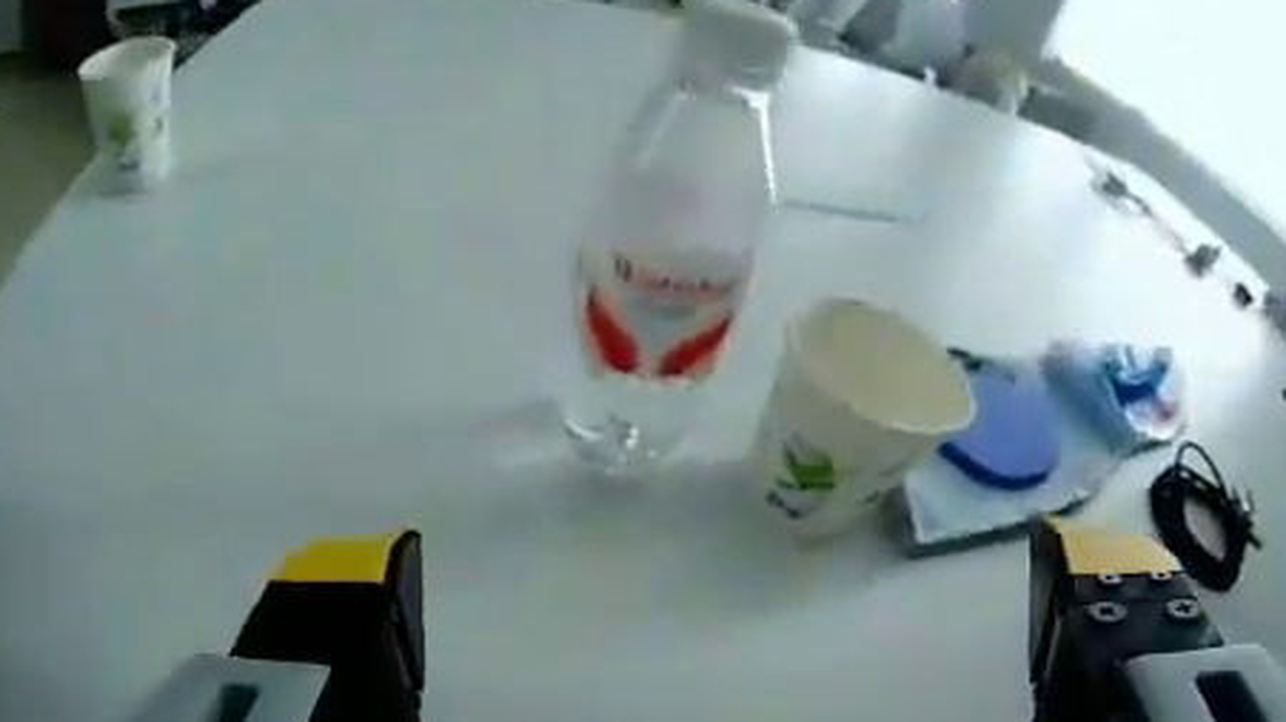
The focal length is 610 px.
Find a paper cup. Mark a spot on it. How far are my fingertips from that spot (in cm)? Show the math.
Where the fingertips would meet: pixel (695, 512), depth ≈ 12.4 cm
Paper cup: pixel (842, 361), depth ≈ 23.3 cm
Ahead = object depth − fingertip depth = 23.3 − 12.4 = 10.9 cm
Right of the fingertips ≈ 5.6 cm
Down from the fingertips ≈ -1.8 cm
Total distance = √(ahead² + right² + down²) = √(10.9² + 5.6² + (-1.8)²) = 12.4 cm
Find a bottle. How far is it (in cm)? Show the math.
Pixel: (665, 258)
Edge pixels: (598, 206), (750, 263)
Apparent span = √((750 − 598)² + (263 − 206)²) = 162 px
Actual span ≈ 4.7 cm
Distance = focal length × actual span ÷ apparent span = 610 × 4.7 ÷ 162 = 17.7 cm
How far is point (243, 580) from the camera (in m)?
0.14
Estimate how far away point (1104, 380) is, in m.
0.35
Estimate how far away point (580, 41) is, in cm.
68.1
